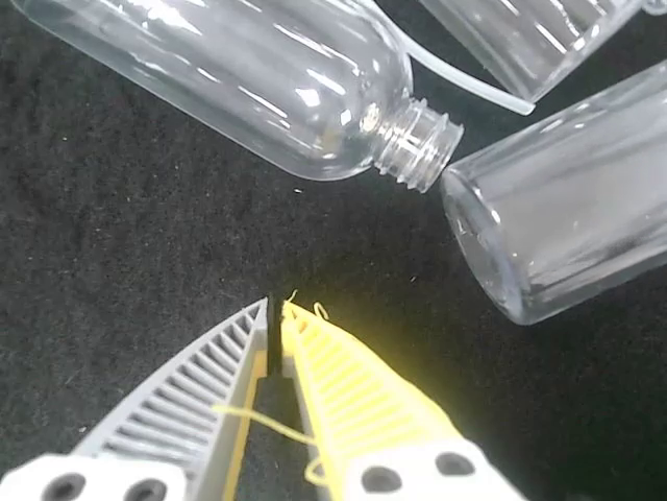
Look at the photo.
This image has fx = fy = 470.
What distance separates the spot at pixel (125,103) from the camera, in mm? about 156 millimetres
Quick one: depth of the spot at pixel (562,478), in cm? about 14.2 centimetres
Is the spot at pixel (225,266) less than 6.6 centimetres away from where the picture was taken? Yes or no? no
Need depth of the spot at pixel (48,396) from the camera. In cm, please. about 15.1 centimetres
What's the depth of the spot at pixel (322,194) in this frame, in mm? about 151 millimetres
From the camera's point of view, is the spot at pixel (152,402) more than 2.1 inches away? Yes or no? yes
